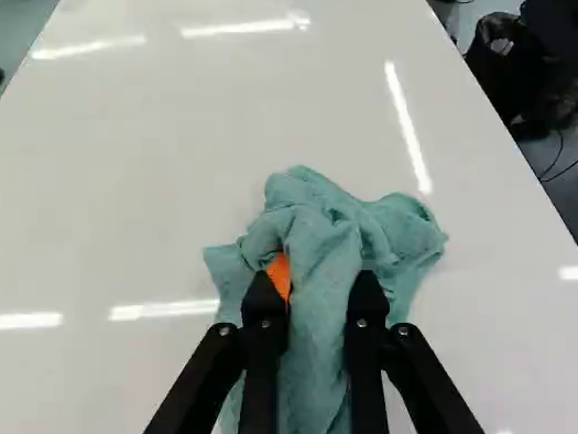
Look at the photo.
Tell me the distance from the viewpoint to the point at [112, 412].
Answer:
185 millimeters
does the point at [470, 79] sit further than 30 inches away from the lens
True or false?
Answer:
false
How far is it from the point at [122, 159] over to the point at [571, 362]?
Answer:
424 millimeters
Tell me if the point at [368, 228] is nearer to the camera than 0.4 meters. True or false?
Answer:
true
